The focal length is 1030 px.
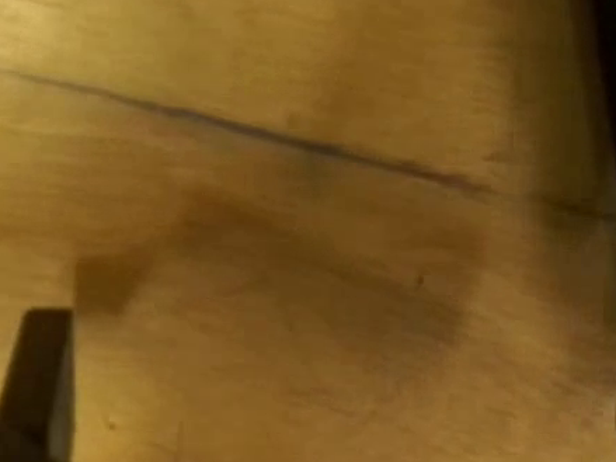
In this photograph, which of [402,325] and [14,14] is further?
[402,325]

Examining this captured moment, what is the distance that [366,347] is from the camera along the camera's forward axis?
186 mm

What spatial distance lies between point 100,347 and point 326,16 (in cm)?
6.9

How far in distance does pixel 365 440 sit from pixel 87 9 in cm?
9.3

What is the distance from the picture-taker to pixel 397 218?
0.580 ft

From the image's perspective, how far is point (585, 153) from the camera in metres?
0.176

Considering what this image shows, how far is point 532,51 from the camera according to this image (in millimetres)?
168

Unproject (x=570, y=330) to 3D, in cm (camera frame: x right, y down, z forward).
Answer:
(4.5, 1.7, 18.9)

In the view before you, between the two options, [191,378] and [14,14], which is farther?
[191,378]

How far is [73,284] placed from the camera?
0.573 ft

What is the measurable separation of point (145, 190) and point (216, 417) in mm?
46

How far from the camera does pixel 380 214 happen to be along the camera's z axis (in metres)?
0.176

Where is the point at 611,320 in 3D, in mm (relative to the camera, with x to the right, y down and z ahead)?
(52, 16, 189)

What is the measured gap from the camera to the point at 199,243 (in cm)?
17.4

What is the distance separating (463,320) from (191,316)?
0.047 meters

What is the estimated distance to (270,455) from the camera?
19.3 centimetres

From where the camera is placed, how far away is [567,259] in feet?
0.602

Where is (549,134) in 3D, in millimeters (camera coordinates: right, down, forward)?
(38, -16, 174)

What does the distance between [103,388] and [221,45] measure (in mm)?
66

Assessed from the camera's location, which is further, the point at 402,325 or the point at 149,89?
the point at 402,325

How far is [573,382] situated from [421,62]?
0.066 m
